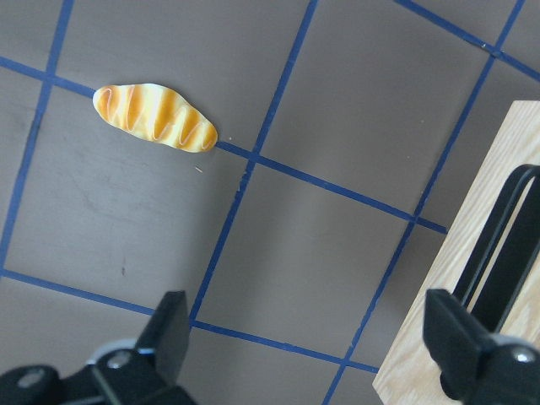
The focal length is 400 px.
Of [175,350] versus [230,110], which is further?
[230,110]

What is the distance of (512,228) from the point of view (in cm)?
29.8

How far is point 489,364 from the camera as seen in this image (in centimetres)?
9.7

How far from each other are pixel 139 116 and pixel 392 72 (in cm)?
29.8

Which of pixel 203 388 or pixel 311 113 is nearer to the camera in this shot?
pixel 311 113

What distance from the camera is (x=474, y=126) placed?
0.513 meters

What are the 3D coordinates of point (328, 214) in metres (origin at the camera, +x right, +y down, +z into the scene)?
(0.067, 0.018, 0.512)

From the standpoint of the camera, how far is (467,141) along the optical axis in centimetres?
51.7

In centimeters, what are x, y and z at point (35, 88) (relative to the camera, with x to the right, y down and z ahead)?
(-25.6, -12.0, 41.8)

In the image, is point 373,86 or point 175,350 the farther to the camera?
point 373,86

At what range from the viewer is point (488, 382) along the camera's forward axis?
0.083 meters

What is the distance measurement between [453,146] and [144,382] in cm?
51.4

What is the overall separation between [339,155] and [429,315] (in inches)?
14.55

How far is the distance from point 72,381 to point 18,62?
16.66 inches

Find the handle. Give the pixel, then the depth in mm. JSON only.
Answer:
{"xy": [506, 245], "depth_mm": 299}

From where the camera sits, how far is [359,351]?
57.9 cm

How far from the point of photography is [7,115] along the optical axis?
42.0 centimetres

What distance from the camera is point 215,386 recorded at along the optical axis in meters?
0.553
